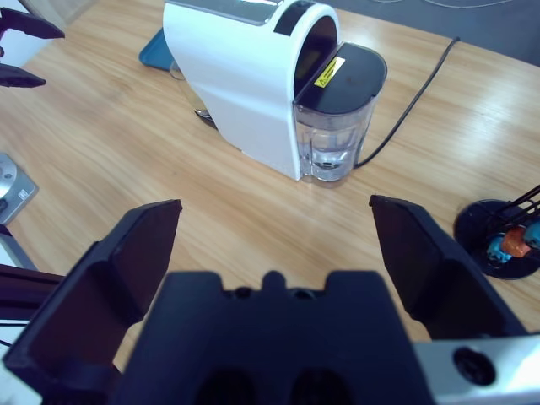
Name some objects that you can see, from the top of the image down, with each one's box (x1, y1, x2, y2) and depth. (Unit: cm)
white coffee machine: [164, 0, 386, 181]; 25.4 cm
blue tray: [139, 28, 174, 72]; 60.3 cm
silver metal device: [0, 153, 38, 224]; 49.8 cm
silver metal device: [414, 335, 540, 405]; 4.3 cm

